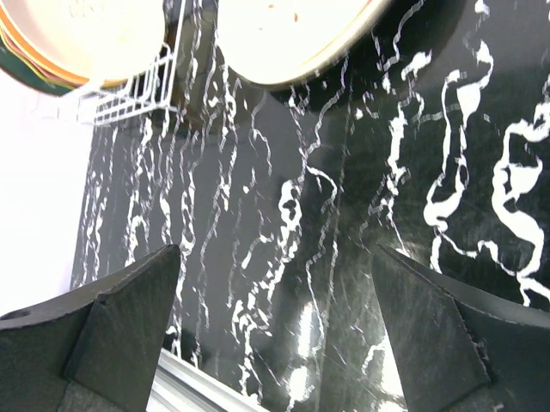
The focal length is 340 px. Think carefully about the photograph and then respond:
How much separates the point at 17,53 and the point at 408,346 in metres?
0.571

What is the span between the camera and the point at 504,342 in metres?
0.062

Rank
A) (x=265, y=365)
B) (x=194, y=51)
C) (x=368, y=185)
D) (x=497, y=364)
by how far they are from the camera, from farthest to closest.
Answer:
(x=194, y=51) → (x=265, y=365) → (x=368, y=185) → (x=497, y=364)

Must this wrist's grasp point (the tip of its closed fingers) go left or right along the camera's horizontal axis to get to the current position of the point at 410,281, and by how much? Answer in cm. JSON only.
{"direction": "right", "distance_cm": 4.3}

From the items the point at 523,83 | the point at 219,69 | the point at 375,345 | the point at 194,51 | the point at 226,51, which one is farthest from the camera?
the point at 194,51

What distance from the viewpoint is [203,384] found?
35.2cm

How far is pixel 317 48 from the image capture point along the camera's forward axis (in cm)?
24.4

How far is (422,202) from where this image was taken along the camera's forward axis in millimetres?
227

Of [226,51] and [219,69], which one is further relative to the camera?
[219,69]

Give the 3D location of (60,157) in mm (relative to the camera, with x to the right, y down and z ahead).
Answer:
(-461, -110, 705)

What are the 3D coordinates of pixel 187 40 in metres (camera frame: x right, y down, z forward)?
(-0.127, -0.236, 0.467)

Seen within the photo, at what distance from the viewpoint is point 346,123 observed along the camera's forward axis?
275mm

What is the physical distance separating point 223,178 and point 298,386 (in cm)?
22.0

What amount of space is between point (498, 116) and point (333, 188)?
0.121 metres

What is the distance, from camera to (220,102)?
15.58 inches

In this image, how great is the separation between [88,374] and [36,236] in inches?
29.53

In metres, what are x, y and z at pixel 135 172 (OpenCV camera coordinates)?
(-0.222, -0.057, 0.521)

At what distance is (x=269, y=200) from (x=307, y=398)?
17.2cm

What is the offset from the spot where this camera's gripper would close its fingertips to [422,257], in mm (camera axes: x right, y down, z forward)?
(97, 13, 73)

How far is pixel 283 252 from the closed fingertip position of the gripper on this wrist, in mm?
155

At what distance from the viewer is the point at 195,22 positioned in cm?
46.0

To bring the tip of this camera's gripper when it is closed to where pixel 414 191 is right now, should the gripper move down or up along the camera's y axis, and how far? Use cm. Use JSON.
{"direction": "up", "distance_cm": 3.2}

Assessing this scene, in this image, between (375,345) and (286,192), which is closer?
(375,345)

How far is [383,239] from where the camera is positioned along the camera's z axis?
9.52 inches

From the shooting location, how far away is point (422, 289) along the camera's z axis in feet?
0.319

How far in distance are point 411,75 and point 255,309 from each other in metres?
0.237

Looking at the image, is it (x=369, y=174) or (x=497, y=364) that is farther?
(x=369, y=174)
